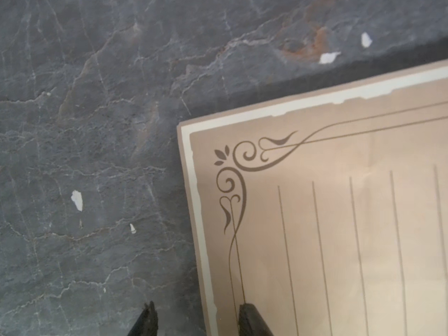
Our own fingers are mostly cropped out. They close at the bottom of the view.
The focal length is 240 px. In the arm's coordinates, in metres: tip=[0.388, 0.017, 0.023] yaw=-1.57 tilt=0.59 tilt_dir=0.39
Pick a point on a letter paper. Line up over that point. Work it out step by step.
Letter paper: pixel (374, 241)
Going straight down, the gripper lands at: (199, 318)
Offset right in the image ~ 0.065 m
Offset up in the image ~ 0.031 m
Image right, in the arm's axes = (cos(yaw), sin(yaw)) = (cos(-1.57), sin(-1.57)) = (0.001, -1.000)
Image up, in the arm's axes = (-sin(yaw), cos(yaw)) = (1.000, 0.001)
Move = offset right * image right + offset up * image up = 0.065 * (0.001, -1.000) + 0.031 * (1.000, 0.001) = (0.031, -0.065) m
Target = tip + move = (0.388, 0.017) + (0.031, -0.065) = (0.419, -0.048) m
Length of the move = sqrt(0.031**2 + (-0.065)**2) = 0.072 m
Lined up before the move (within 0.02 m)? 0.072 >= 0.02, so no
